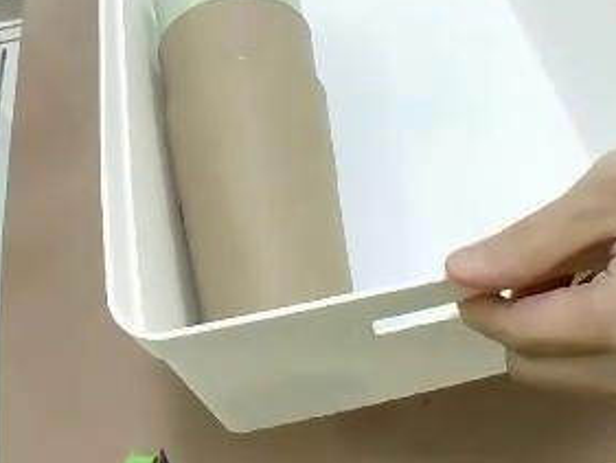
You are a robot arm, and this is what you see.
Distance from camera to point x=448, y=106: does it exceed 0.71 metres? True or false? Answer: False.
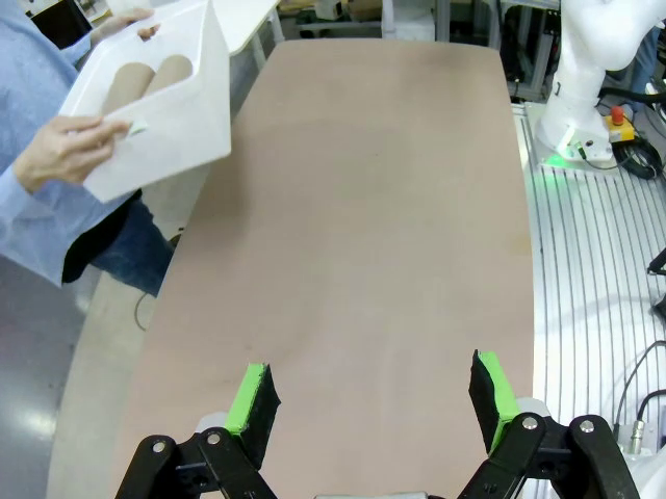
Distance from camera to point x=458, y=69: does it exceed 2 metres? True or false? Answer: False.
